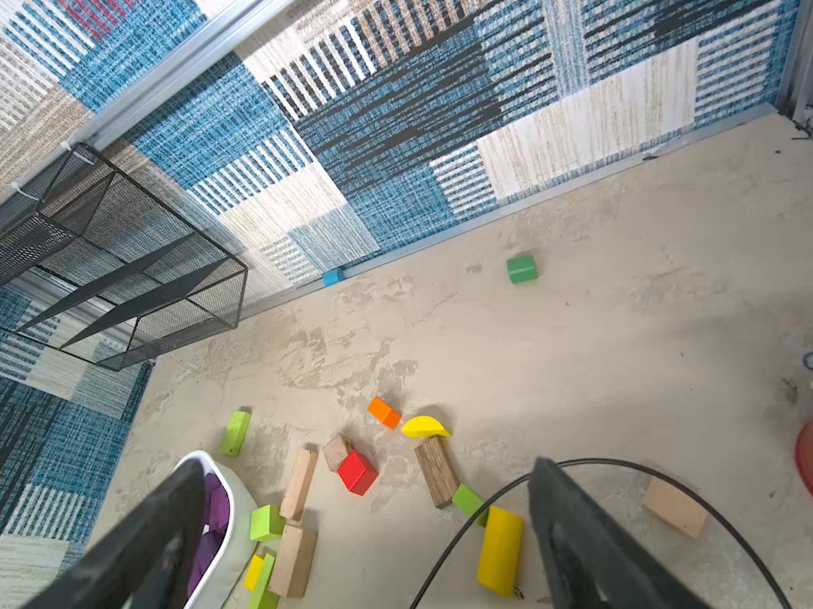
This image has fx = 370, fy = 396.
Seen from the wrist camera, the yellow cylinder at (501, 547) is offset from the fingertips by 11.5 cm right.
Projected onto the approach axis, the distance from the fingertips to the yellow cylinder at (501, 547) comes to 13.1 cm.
